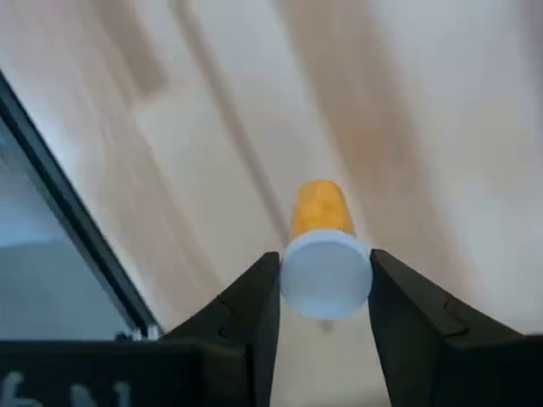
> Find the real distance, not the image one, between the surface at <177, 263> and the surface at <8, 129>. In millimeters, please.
111
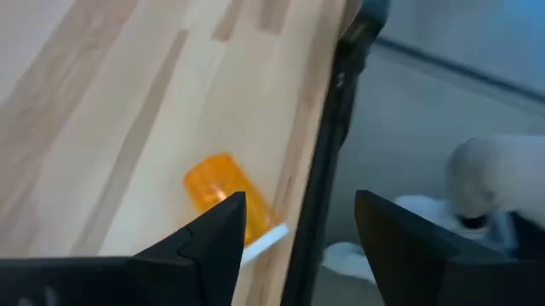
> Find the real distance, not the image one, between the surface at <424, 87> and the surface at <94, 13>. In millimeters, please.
1200
